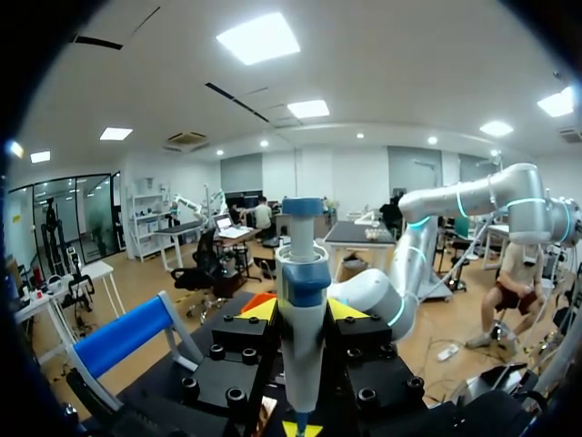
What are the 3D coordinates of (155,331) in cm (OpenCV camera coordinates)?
(-30.6, 21.9, 27.7)

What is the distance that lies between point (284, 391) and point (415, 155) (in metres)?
5.782

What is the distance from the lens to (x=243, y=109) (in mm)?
2564

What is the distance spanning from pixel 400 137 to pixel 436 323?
396.7 cm

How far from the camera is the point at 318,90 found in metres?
2.132

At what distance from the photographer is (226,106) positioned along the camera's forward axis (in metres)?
2.310

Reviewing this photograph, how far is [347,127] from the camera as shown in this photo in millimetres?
3464

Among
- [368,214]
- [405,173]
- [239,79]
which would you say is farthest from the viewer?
[405,173]

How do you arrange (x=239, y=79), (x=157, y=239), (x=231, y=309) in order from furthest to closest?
(x=157, y=239) → (x=239, y=79) → (x=231, y=309)

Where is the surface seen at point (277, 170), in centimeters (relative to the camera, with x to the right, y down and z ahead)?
(-67.2, -166.9, 543.3)

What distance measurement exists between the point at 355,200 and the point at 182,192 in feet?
15.672

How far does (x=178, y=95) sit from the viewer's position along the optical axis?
5.324 feet

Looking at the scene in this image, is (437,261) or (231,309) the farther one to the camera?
(437,261)

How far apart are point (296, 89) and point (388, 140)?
3.072 metres

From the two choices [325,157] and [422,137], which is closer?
[422,137]

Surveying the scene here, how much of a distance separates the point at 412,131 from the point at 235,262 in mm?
4258

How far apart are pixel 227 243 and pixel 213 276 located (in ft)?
1.405

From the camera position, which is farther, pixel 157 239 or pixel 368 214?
pixel 157 239

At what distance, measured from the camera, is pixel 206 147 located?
4001mm

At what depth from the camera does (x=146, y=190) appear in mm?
3428

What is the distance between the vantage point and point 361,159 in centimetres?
481.7

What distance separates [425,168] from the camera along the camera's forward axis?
4.458 metres

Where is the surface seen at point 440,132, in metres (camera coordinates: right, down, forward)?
(2.927, -2.005, 2.893)
